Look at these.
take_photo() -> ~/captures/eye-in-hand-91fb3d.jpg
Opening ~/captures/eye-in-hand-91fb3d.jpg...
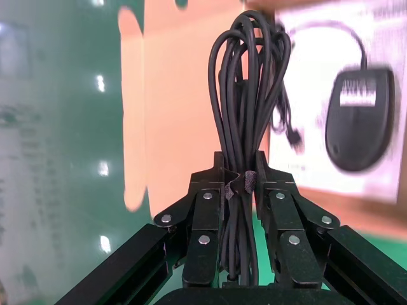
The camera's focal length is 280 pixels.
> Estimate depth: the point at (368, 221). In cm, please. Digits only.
27.1
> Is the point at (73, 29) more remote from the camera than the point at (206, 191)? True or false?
true
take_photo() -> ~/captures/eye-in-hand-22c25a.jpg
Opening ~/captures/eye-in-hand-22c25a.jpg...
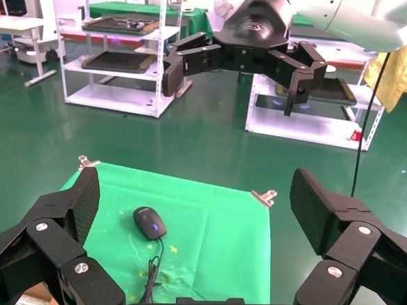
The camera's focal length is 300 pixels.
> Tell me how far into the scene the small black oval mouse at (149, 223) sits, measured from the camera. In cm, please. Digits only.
70.7
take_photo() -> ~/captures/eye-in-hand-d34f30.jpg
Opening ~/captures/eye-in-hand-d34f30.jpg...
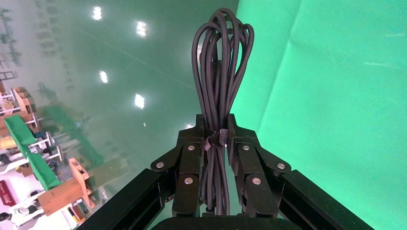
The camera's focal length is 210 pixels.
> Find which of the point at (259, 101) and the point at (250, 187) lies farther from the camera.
point at (259, 101)
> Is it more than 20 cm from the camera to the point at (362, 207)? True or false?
true
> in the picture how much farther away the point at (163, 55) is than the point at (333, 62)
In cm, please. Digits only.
23.0
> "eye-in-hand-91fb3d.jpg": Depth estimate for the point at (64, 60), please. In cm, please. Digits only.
65.0
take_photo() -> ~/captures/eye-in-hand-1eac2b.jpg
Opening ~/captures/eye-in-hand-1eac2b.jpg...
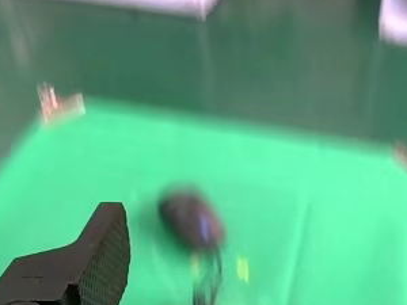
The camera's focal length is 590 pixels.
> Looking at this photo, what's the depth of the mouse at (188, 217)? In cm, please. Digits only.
65.7
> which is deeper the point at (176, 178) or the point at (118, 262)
point at (176, 178)
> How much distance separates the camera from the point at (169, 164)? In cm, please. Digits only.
75.7
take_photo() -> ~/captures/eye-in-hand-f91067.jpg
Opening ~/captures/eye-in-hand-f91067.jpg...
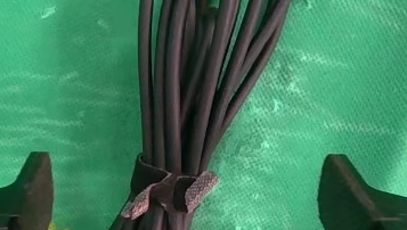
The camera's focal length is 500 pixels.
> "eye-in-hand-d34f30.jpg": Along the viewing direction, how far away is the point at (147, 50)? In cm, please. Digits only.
60.2
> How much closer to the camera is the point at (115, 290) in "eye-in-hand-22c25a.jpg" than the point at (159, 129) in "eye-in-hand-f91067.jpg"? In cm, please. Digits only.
8.0
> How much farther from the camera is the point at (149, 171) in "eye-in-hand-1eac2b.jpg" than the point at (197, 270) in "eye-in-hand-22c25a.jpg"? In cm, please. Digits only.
10.0
